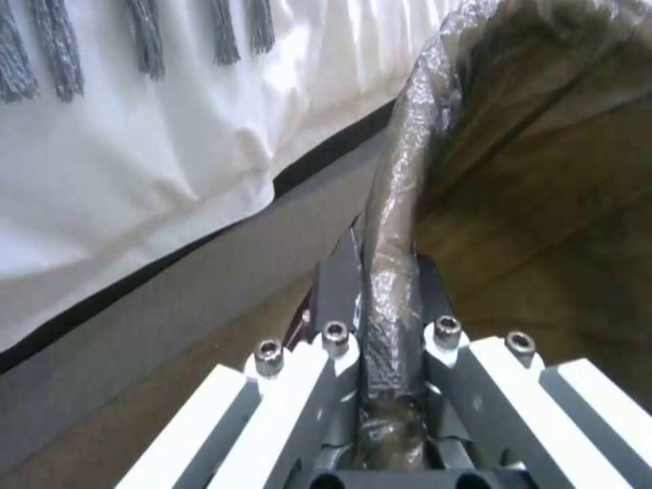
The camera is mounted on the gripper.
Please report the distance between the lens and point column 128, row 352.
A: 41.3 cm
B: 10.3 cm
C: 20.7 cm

A

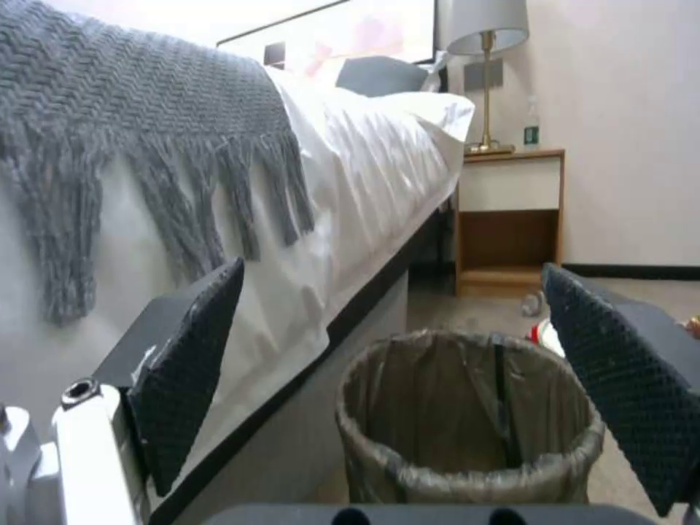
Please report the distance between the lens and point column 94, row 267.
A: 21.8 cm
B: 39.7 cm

A

